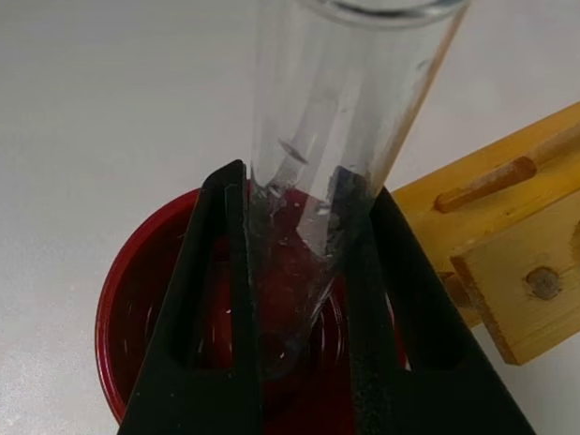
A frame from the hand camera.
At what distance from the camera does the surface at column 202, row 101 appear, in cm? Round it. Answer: ~26 cm
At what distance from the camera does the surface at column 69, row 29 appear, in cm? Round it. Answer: ~26 cm
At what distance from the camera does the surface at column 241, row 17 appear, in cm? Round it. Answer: ~28 cm
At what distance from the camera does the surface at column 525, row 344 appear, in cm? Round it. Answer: ~17 cm
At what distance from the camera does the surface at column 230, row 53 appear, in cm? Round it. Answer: ~27 cm
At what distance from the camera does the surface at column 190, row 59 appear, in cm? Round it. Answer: ~27 cm
